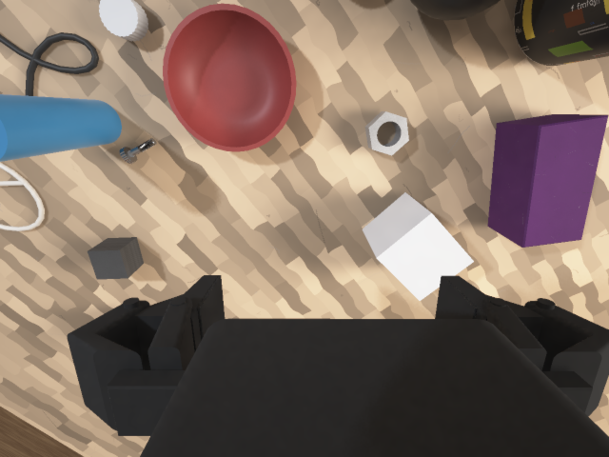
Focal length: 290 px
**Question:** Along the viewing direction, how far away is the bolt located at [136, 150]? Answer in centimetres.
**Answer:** 20.9 centimetres

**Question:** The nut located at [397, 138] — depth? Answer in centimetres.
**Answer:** 20.7 centimetres

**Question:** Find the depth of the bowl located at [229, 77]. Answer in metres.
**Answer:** 0.196 metres

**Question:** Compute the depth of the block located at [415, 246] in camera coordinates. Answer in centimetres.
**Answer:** 19.1 centimetres

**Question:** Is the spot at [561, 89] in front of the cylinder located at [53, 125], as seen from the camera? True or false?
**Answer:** False

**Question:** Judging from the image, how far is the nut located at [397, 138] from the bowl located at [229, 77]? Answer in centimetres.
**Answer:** 12.2 centimetres

